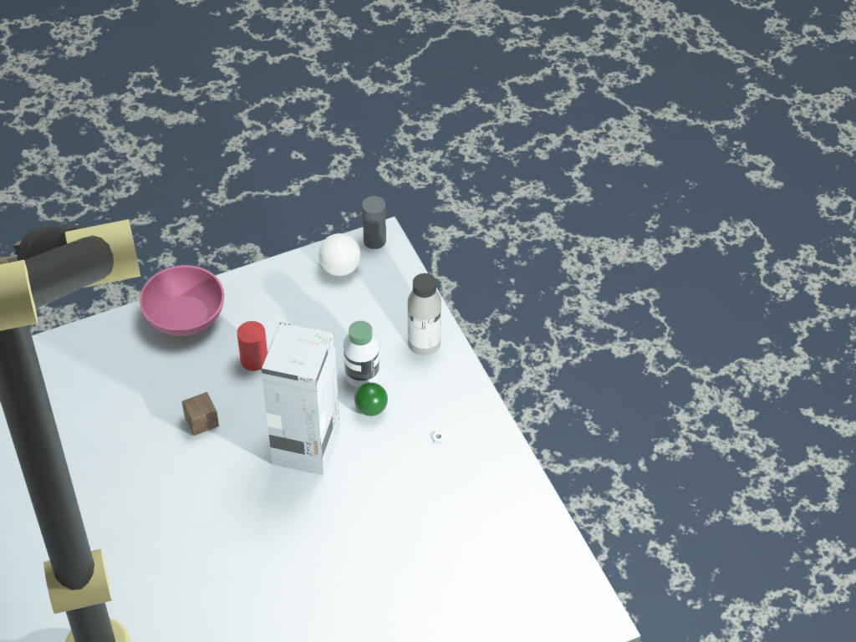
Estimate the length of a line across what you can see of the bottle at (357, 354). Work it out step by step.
Physical span ~ 4.4 cm
Endpoints: (343, 354), (379, 354)
Span in the image = 379 - 343 = 36 px
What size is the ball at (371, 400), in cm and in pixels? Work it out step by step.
Physical span ~ 4.2 cm
Endpoints: (371, 382), (371, 415)
Span in the image = 415 - 382 = 33 px
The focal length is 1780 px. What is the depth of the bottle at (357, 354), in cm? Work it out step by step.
Depth = focal length * physical span / span in the image = 1780 * 4.4 / 36 = 217.6 cm
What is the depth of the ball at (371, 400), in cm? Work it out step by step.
Depth = focal length * physical span / span in the image = 1780 * 4.2 / 33 = 226.5 cm
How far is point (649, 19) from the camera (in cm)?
396.9
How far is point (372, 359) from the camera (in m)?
2.242
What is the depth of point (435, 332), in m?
2.283
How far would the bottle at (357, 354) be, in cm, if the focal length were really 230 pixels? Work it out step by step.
Depth = focal length * physical span / span in the image = 230 * 4.4 / 36 = 28.1 cm
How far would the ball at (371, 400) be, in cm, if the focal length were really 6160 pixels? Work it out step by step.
Depth = focal length * physical span / span in the image = 6160 * 4.2 / 33 = 784.0 cm
